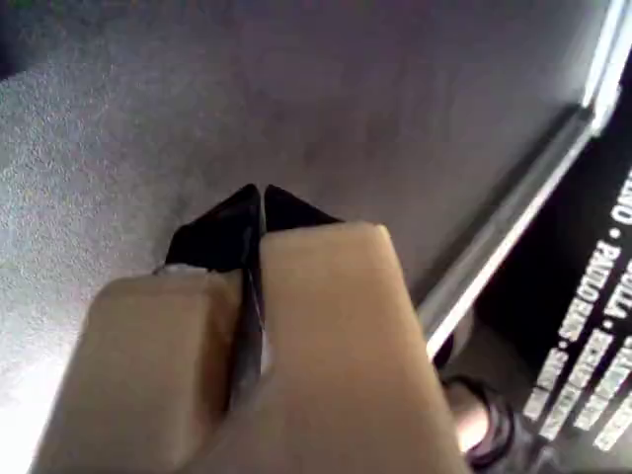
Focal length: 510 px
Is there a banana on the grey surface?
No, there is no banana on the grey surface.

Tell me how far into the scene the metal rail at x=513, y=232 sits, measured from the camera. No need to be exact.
The metal rail at x=513, y=232 sits about 49 centimetres away.

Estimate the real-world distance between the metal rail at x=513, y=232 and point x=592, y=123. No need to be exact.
Around 14 centimetres, point to point.

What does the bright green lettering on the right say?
The lettering on the right is white rather than green, and it's partly cut off, though the word "PAULO" seems readable.

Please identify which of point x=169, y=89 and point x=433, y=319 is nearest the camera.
point x=169, y=89

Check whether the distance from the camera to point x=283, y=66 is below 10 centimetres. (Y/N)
N

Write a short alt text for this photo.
A tan and black gripper over a plain grey surface with a metal edge, beside dark material printed with white lettering.

